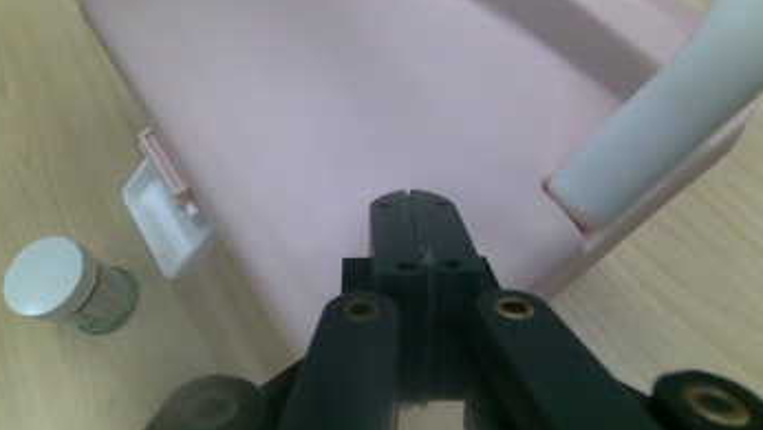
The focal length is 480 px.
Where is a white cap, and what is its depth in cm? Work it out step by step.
Location: (49, 281)
Edge pixels: (5, 277), (95, 277)
Size in the image = 95 − 5 = 90 px
Physical size ≈ 4.2 cm
Distance from the camera = focal length × physical size ÷ size in the image = 480 × 4.2 ÷ 90 = 22.4 cm
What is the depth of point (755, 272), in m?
0.251
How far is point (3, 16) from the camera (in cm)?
39.8
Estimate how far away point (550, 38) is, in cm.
13.7
